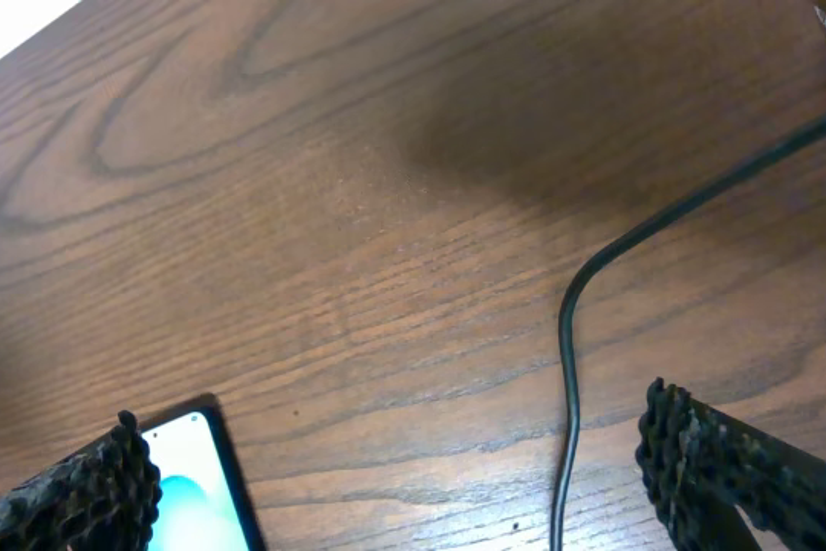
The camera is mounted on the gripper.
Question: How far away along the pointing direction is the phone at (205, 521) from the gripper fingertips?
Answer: About 10.4 cm

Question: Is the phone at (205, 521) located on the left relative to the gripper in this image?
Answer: Yes

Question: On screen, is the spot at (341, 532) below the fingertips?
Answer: Yes

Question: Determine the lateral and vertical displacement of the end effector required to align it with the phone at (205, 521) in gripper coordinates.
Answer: Left 8.9 cm / down 14.8 cm

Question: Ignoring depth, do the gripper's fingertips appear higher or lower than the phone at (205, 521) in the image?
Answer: Higher

